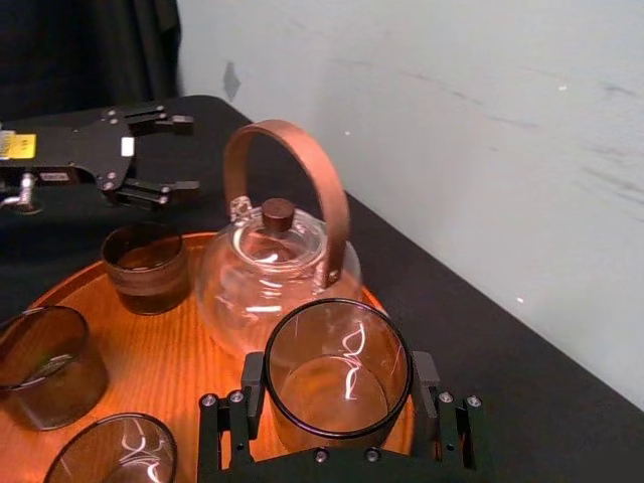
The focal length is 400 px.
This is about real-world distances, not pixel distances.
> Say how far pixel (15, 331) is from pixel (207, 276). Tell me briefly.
Straight line: 5.4 inches.
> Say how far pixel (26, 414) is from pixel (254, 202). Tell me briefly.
Straight line: 13.2 inches.
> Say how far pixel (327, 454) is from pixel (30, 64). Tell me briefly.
Straight line: 39.7 inches.
